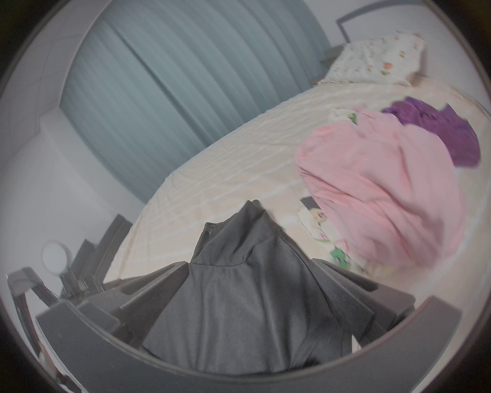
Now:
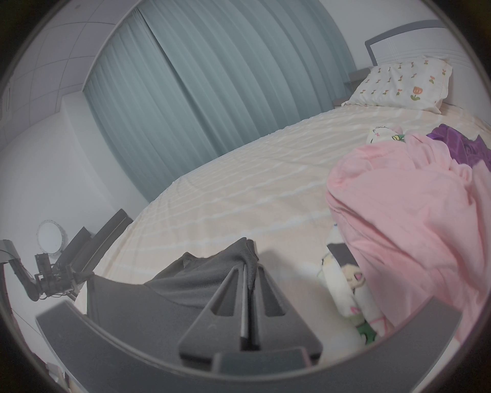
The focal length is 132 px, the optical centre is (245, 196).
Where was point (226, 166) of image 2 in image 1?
[216, 156]
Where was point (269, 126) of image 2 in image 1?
[251, 111]
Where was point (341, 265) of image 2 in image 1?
[309, 209]
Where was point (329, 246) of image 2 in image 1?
[301, 199]
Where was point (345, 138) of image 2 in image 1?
[319, 118]
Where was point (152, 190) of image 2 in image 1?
[145, 191]
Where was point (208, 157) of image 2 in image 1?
[195, 149]
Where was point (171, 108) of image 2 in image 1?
[152, 106]
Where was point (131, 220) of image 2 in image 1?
[130, 223]
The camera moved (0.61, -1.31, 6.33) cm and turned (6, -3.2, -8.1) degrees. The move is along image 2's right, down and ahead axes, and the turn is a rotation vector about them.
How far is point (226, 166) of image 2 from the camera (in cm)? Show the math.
Match in image 1: (216, 156)
Lens distortion: small
With the camera's turn undone = (216, 156) rotated by (-6, 3.2, 8.1) degrees = (229, 168)
Disparity in x = 229 - 226 = 3 px, too small to triangulate
Depth by eye ≈ 65.1 cm
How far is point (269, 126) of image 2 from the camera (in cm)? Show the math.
Match in image 1: (251, 111)
Lens distortion: too large to triangulate
Depth by eye ≈ 114.2 cm
